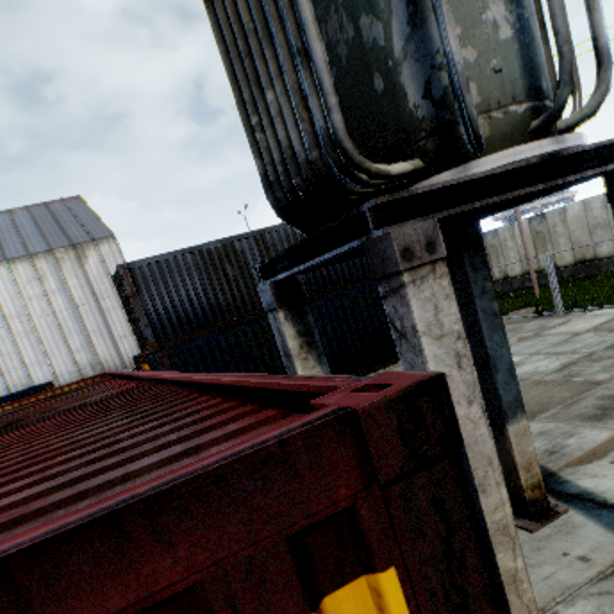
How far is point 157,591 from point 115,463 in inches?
46.5

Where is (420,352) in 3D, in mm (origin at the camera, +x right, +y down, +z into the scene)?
(670, 280, 3309)

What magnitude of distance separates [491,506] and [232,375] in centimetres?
183

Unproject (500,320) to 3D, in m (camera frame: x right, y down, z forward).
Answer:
(2.13, 0.17, 6.17)

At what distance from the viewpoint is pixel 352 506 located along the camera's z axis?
1.22m

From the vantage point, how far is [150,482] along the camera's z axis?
3.78 feet

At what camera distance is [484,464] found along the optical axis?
3349 millimetres

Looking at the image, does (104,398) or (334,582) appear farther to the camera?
(104,398)

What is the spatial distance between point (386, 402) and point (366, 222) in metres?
2.45

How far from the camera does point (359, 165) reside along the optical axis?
387cm

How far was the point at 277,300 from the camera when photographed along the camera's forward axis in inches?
206

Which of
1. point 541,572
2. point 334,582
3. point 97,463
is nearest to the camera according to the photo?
point 334,582

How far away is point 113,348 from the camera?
41.7 metres

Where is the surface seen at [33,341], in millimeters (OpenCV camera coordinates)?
(-18260, 2709, 40413)

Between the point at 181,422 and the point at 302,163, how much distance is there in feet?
7.96

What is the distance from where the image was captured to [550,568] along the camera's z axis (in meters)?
5.15

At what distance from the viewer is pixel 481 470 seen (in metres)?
3.34

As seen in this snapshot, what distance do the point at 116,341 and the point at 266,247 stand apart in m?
23.9

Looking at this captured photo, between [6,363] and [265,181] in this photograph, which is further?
[6,363]

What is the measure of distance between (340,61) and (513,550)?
372 cm

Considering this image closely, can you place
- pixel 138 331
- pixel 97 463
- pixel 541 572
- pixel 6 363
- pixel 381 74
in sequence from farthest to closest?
pixel 6 363 → pixel 138 331 → pixel 541 572 → pixel 381 74 → pixel 97 463

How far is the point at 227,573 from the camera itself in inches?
43.0

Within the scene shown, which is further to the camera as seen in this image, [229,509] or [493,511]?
[493,511]
